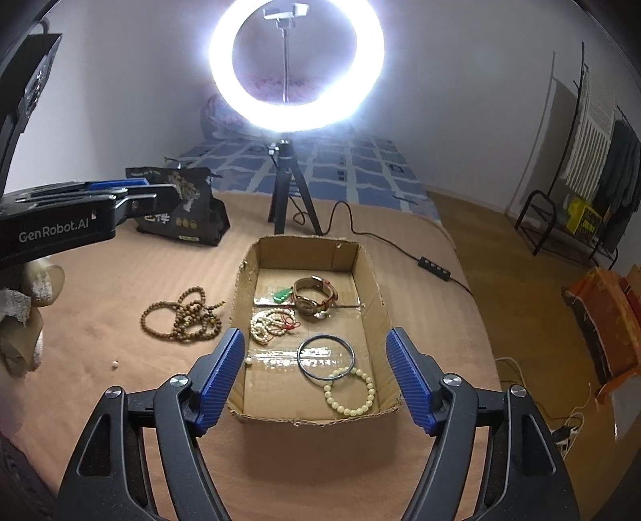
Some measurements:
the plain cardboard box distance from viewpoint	13.2 inches
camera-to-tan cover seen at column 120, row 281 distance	13.5 inches
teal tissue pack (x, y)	Not in this picture
